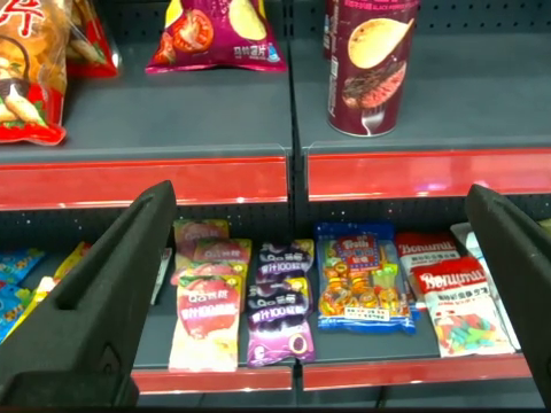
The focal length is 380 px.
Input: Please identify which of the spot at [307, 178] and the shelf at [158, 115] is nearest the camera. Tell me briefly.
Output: Closer: the spot at [307, 178]
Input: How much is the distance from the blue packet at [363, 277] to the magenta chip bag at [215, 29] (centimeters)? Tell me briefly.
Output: 46.2 centimetres
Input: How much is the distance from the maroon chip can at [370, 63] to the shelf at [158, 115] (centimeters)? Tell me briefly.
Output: Estimated: 21.3 centimetres.
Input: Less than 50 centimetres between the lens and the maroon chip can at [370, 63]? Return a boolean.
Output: True
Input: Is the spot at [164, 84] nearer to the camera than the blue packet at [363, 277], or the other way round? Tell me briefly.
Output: Should be the spot at [164, 84].
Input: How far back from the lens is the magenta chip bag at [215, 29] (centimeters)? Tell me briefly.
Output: 42.7 centimetres or so.
